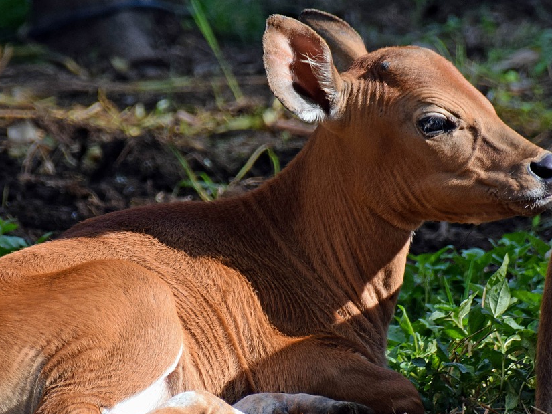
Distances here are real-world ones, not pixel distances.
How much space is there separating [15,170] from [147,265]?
510 cm

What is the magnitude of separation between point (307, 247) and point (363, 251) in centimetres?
25

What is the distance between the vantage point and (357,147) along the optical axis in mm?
8062

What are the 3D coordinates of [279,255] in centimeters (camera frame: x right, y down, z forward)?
(1, 20, 827)

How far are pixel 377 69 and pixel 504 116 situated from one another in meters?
6.09

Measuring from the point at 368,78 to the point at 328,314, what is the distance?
0.95 meters

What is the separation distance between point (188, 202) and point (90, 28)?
9.85 metres

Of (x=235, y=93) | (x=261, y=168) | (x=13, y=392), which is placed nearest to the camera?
(x=13, y=392)

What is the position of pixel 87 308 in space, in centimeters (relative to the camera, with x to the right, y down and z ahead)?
(-63, 34, 683)

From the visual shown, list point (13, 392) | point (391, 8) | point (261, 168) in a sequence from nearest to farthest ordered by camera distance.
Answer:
point (13, 392), point (261, 168), point (391, 8)

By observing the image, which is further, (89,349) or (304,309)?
(304,309)

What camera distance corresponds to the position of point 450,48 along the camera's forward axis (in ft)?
57.4

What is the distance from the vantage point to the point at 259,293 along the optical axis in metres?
7.98

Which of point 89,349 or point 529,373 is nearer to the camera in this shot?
point 89,349

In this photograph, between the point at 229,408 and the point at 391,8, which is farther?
the point at 391,8

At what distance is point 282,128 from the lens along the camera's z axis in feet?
46.3

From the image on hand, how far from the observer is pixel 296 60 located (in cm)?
805

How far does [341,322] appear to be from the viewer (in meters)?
8.03

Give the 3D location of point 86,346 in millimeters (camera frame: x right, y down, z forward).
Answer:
(-633, 465, 6765)

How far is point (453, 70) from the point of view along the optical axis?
810 centimetres

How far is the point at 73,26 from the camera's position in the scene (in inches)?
722

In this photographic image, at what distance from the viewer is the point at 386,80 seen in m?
7.91

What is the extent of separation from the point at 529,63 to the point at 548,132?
3.20 metres
